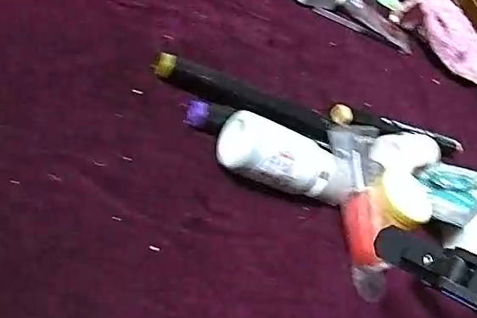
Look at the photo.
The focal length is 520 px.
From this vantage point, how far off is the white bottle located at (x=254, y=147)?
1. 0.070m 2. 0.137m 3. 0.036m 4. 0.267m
4

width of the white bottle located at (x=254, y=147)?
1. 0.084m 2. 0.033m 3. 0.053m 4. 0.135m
2

